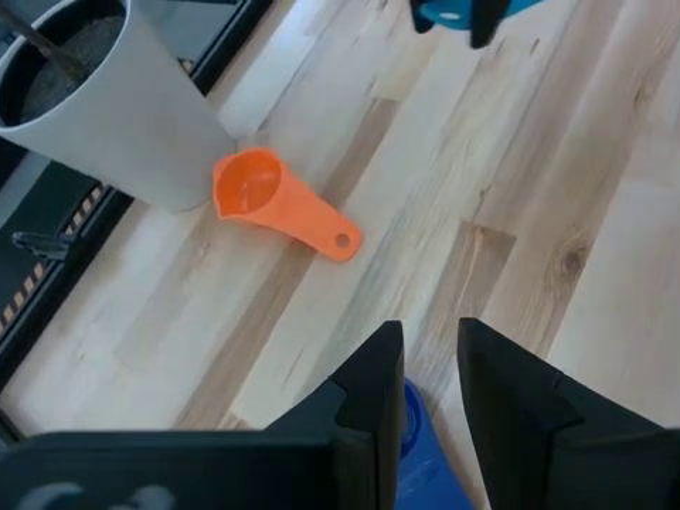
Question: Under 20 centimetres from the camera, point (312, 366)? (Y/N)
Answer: N

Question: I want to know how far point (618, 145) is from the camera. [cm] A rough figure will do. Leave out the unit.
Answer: 28

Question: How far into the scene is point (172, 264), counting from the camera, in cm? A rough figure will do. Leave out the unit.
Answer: 41

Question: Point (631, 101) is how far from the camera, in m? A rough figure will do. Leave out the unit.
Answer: 0.29

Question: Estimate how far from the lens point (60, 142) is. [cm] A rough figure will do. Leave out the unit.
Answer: 33

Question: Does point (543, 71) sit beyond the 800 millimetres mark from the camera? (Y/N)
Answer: N

